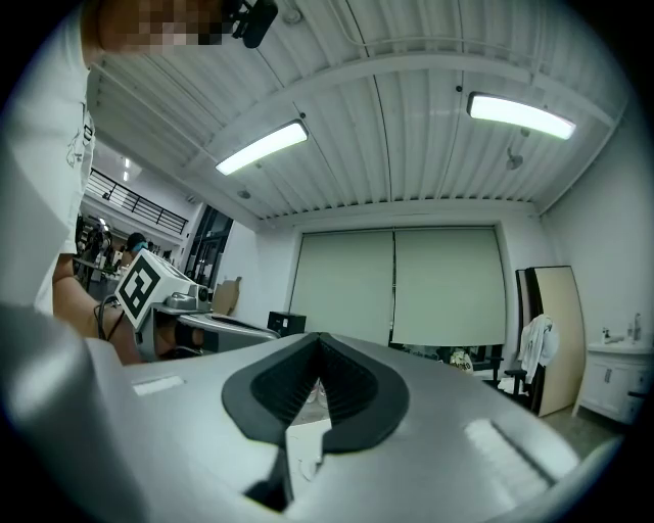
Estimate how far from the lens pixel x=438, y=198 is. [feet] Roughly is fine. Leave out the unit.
7
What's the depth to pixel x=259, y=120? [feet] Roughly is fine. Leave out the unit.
4
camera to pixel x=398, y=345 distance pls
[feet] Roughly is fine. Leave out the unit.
7
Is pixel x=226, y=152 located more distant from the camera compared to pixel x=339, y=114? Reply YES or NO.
YES
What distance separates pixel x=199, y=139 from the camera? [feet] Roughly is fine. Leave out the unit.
5
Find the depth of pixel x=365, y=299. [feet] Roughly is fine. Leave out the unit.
8
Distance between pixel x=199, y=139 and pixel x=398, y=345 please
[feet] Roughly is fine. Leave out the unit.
14
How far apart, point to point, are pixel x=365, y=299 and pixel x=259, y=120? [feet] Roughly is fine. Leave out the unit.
9
